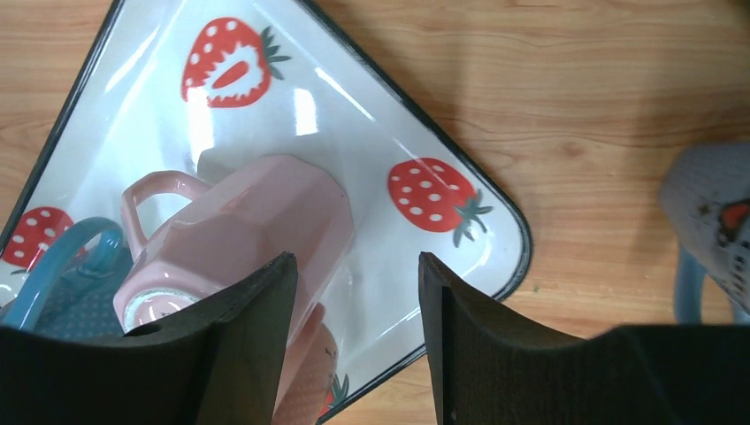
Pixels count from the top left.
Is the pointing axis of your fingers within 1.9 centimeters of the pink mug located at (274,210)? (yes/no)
No.
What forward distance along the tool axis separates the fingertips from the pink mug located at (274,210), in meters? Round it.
0.03 meters in the pointing direction.
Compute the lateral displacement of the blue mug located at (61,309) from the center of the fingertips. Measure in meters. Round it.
Maybe 0.18 meters left.
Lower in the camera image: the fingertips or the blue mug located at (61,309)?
The blue mug located at (61,309) is lower in the camera image.
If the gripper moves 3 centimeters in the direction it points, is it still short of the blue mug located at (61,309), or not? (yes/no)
No.
